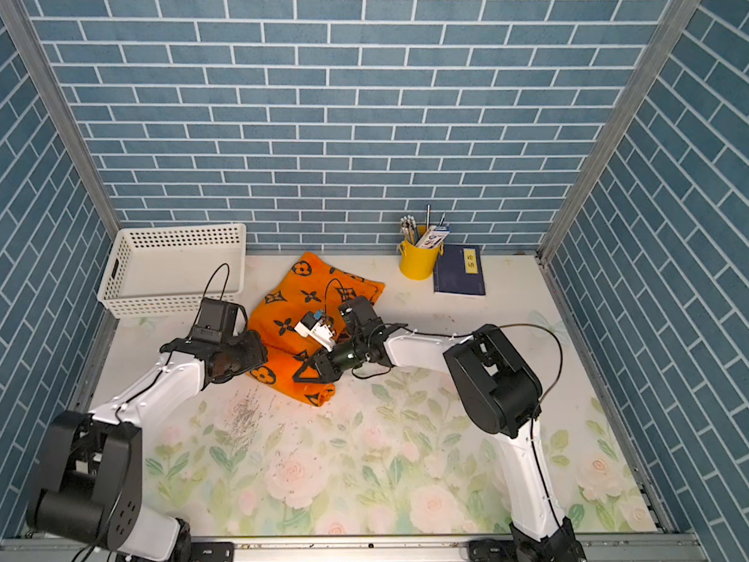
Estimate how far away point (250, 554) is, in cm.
77.9
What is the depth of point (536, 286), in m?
1.177
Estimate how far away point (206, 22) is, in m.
0.819
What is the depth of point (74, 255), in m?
1.008
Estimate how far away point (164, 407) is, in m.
0.556
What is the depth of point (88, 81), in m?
0.899
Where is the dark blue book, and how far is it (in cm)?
(459, 270), 119.4 cm
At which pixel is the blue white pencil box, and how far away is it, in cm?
(434, 235), 104.2 cm
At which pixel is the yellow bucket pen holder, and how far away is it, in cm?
(416, 263), 115.4 cm
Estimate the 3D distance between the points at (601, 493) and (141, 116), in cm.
120.7
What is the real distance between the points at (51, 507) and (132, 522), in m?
0.082
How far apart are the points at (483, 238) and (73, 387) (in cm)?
111.5
